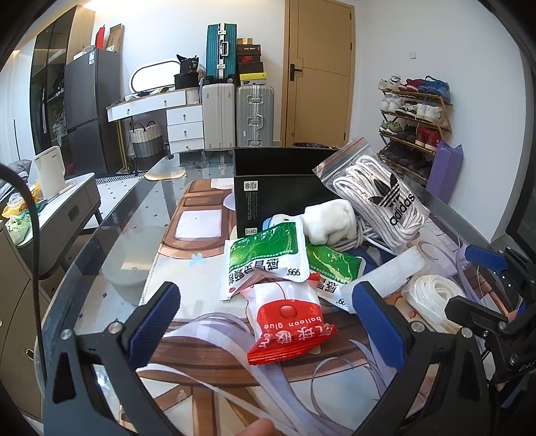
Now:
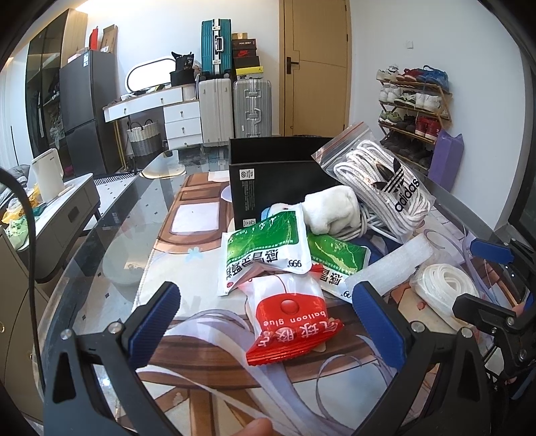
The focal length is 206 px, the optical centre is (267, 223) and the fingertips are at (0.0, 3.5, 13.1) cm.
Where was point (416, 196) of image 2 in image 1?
[411, 210]
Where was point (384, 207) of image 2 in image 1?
[380, 220]
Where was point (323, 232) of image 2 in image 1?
[320, 243]
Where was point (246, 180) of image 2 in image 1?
[249, 191]
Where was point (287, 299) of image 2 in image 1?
[286, 305]
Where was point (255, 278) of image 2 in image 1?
[256, 284]
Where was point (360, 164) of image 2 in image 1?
[358, 179]
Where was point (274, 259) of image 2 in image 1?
[274, 268]
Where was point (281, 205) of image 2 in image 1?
[282, 216]
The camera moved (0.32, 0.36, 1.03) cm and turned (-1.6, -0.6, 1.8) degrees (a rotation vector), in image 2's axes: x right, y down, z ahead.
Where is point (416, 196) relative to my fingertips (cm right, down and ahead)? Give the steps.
Match in image 1: (411, 210)
Lens distortion: too large to triangulate
Depth by eye: about 15.5 cm
Right of the camera: about 14.1 cm
Down from the camera: about -2.5 cm
From the fingertips = (right, down, depth) - fingertips = (14.1, -2.5, 15.5) - (0.0, 3.5, 13.1) = (14.1, -6.0, 2.4) cm
Would closing now pinch that exact spot? no
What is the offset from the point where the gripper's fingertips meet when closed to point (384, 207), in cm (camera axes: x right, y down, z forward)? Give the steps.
Match in image 1: (380, 220)
Lens distortion: too large to triangulate
Depth by eye: about 16.0 cm
Right of the camera: about 10.3 cm
Down from the camera: about -1.4 cm
From the fingertips = (right, down, depth) - fingertips = (10.3, -1.4, 16.0) - (0.0, 3.5, 13.1) = (10.3, -4.9, 2.9) cm
Would closing now pinch that exact spot? no
